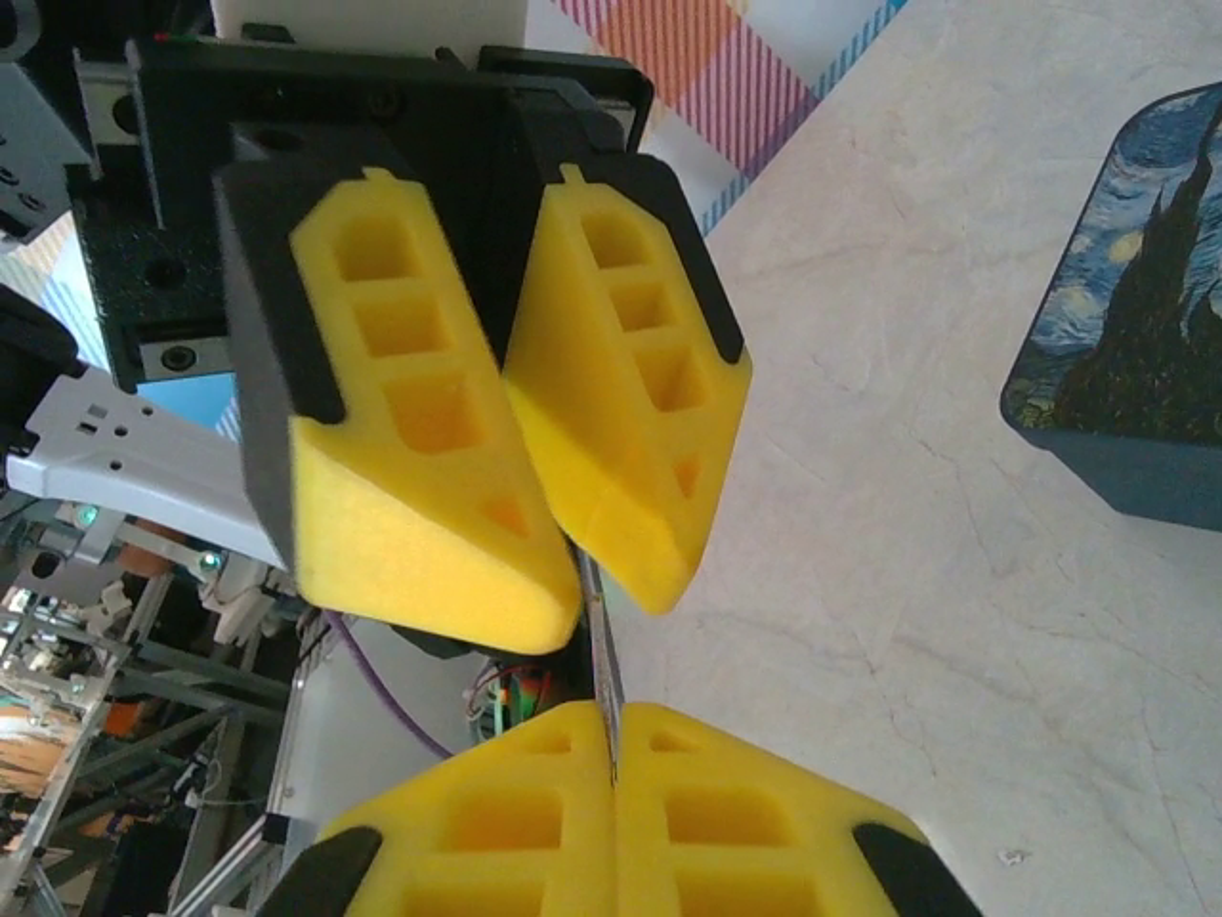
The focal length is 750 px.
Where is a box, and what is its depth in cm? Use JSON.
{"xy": [1129, 354], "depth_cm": 22.4}
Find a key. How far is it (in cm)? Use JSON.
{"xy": [606, 669], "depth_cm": 47.8}
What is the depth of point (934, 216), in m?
0.43
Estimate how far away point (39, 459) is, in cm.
36.3
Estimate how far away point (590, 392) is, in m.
0.11
